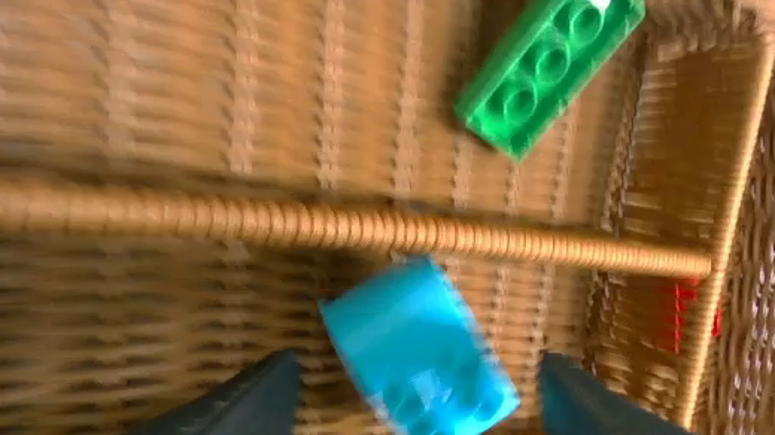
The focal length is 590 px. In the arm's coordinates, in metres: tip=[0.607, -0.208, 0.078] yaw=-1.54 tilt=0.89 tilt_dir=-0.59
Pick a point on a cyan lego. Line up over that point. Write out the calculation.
Cyan lego: pixel (418, 362)
Going straight down, the gripper lands at: (406, 358)
Gap right in the image ~ 0.003 m
Gap up in the image ~ -0.002 m
Image right, in the arm's axes = (cos(yaw), sin(yaw)) = (cos(-1.54), sin(-1.54)) = (0.031, -1.000)
Image up, in the arm's axes = (-sin(yaw), cos(yaw)) = (1.000, 0.031)
Move = gap right * image right + gap up * image up = 0.003 * (0.031, -1.000) + (-0.002) * (1.000, 0.031) = (-0.002, -0.003) m
New position = tip + move = (0.607, -0.208) + (-0.002, -0.003) = (0.605, -0.211) m
Length of the move = sqrt((-0.002)**2 + (-0.003)**2) = 0.004 m
Lined up already (within 0.02 m)? 0.004 < 0.02, so yes
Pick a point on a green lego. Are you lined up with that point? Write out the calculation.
Green lego: pixel (550, 48)
Going straight down, the gripper lands at: (406, 358)
Gap right in the image ~ 0.061 m
Gap up in the image ~ 0.085 m
Image right, in the arm's axes = (cos(yaw), sin(yaw)) = (cos(-1.54), sin(-1.54)) = (0.031, -1.000)
Image up, in the arm's axes = (-sin(yaw), cos(yaw)) = (1.000, 0.031)
Move = gap right * image right + gap up * image up = 0.061 * (0.031, -1.000) + 0.085 * (1.000, 0.031) = (0.087, -0.058) m
New position = tip + move = (0.607, -0.208) + (0.087, -0.058) = (0.694, -0.266) m
Length of the move = sqrt(0.087**2 + (-0.058)**2) = 0.105 m
Lined up (within 0.02 m)? 0.105 >= 0.02, so no
